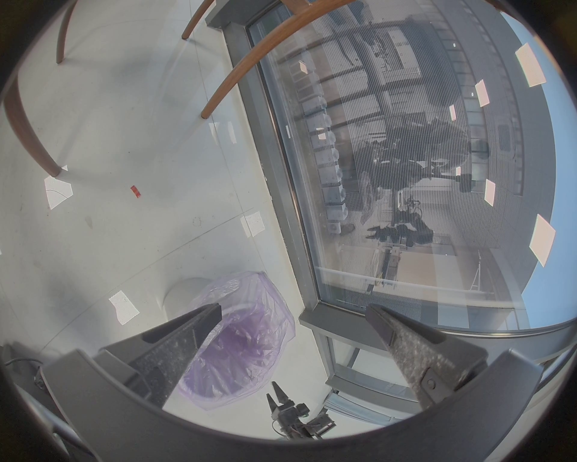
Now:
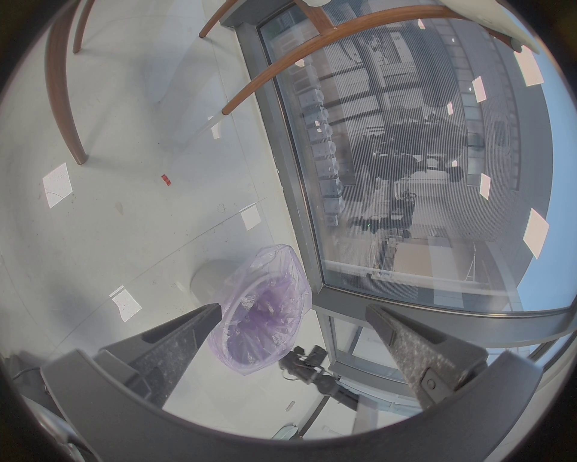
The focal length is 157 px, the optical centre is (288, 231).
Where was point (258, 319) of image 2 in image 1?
[233, 348]
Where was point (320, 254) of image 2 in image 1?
[316, 267]
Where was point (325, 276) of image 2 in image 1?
[321, 291]
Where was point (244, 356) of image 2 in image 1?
[208, 390]
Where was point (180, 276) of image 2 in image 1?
[152, 294]
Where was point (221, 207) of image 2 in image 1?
[198, 220]
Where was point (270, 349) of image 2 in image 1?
[242, 381]
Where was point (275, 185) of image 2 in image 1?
[263, 194]
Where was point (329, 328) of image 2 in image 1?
[326, 343]
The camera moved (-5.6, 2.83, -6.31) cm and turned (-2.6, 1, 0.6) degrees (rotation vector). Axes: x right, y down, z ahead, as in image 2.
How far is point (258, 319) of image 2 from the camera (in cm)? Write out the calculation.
In image 1: (233, 348)
Lens distortion: too large to triangulate
Depth by eye ≈ 37.9 cm
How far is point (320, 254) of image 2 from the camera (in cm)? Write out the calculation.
In image 1: (316, 267)
Lens distortion: small
Without the rotation = (316, 267) rotated by (2.6, -1, -0.6) degrees = (313, 259)
Shift in x = 313 - 320 = -7 px, too small to triangulate
Depth by eye ≈ 88.6 cm
